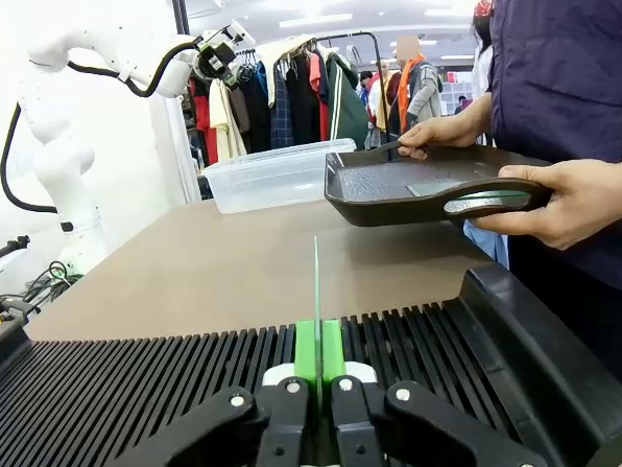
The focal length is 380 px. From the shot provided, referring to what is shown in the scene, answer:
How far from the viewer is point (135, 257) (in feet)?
1.954

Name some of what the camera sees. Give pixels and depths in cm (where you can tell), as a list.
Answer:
- green board (316, 282): 38.1 cm
- rack (116, 397): 22.3 cm
- tray (398, 188)
- tub (278, 172): 74.0 cm

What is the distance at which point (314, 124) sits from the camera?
1.905 metres

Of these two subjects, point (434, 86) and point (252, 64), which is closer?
point (252, 64)

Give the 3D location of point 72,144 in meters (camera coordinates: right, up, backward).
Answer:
(-0.627, 0.235, -0.835)

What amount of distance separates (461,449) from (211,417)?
0.065 metres

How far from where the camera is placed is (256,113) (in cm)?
193.9

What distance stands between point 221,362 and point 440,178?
0.398 m

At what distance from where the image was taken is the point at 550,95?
368mm

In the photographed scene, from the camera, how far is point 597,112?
0.307 m

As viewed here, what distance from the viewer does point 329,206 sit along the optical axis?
2.314ft

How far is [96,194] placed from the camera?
1868 millimetres

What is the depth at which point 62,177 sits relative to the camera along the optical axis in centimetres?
80.2

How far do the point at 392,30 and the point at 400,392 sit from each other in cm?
689.0

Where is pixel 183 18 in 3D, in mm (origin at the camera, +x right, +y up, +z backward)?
(-795, 1335, -1984)

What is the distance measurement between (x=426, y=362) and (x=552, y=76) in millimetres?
367

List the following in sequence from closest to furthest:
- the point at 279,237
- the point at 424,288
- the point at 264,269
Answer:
the point at 424,288 → the point at 264,269 → the point at 279,237

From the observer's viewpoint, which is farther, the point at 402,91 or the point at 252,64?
the point at 402,91
